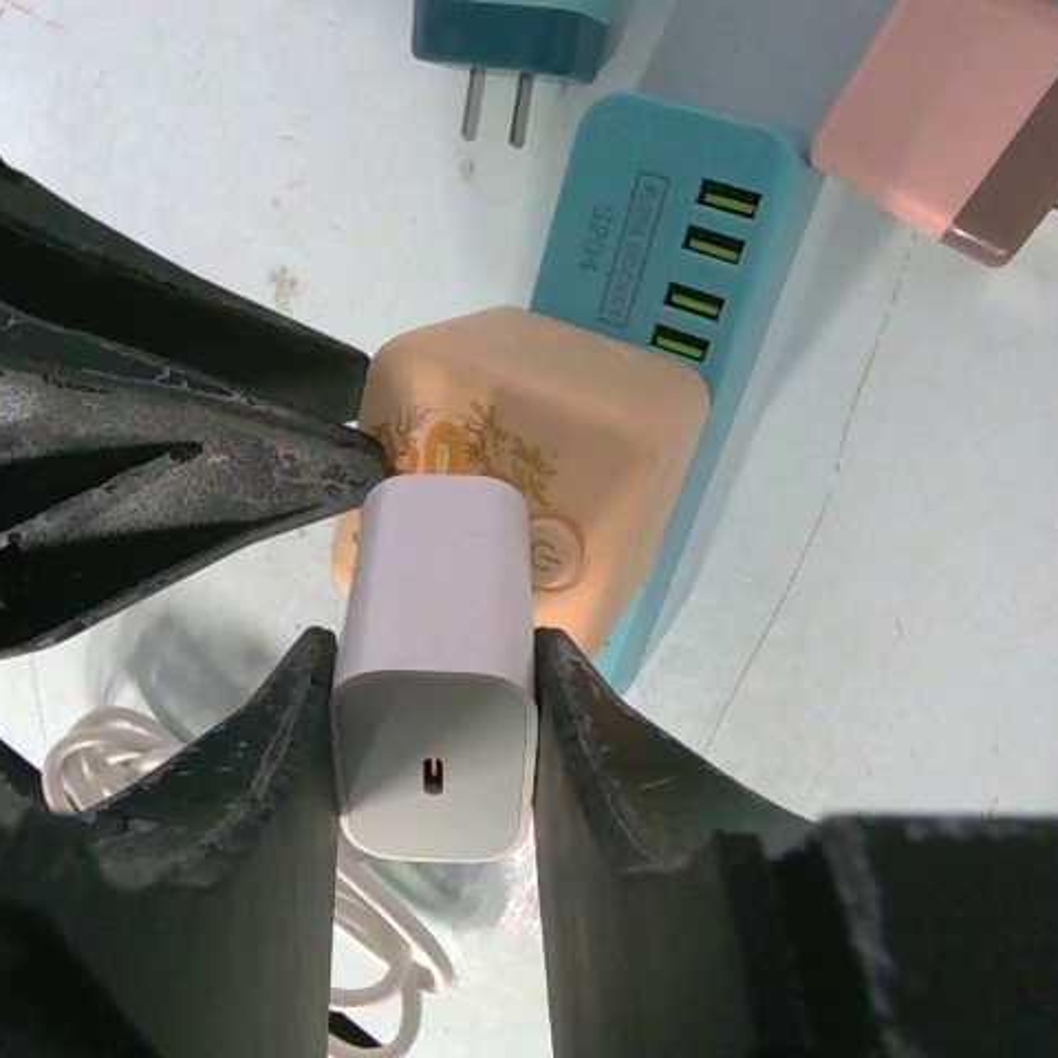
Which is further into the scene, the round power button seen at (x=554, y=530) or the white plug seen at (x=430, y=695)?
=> The round power button is more distant.
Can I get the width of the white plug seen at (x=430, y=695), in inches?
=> Close to 1.0 in.
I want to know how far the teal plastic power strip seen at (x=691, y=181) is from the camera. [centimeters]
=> Looks like 19.5 cm.
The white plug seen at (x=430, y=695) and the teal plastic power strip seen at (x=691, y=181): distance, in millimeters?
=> approx 131 mm
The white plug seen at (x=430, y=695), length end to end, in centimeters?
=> Around 5.7 cm long.
